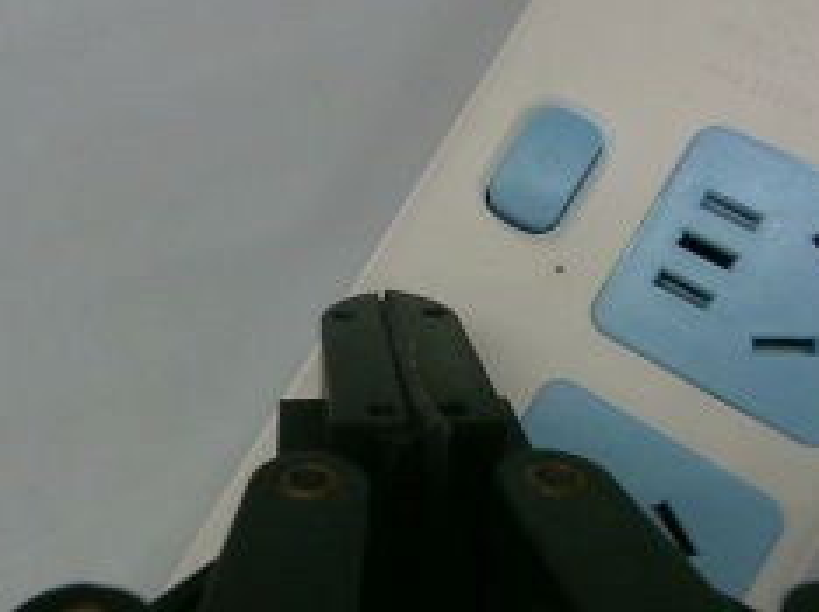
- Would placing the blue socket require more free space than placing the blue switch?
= yes
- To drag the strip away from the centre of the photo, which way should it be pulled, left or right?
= right
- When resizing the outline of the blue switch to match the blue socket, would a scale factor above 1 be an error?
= no
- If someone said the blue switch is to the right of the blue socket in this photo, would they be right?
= no
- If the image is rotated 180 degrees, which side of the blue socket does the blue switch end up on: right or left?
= right
